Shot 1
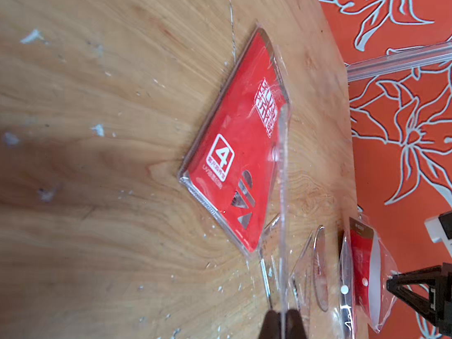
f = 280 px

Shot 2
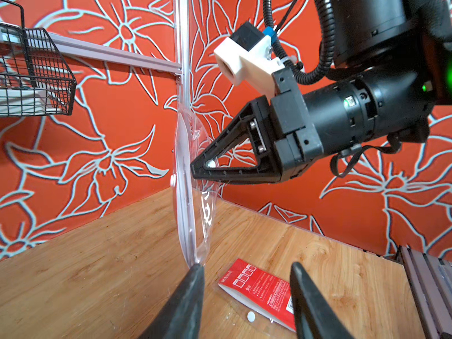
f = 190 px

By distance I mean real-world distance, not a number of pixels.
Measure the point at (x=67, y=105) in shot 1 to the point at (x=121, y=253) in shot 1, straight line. 54 millimetres
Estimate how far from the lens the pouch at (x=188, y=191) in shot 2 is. 169 millimetres
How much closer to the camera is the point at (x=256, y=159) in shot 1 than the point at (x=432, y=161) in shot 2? 164 millimetres
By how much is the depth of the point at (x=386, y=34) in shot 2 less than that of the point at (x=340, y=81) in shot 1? 474 millimetres
